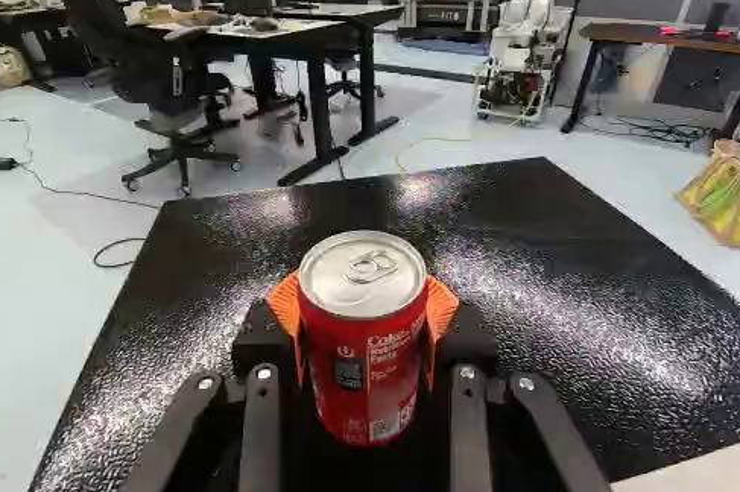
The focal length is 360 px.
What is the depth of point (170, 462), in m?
0.10
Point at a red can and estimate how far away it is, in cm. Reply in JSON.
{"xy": [360, 277], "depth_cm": 15.5}
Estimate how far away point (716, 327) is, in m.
0.25
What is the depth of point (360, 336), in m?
0.14
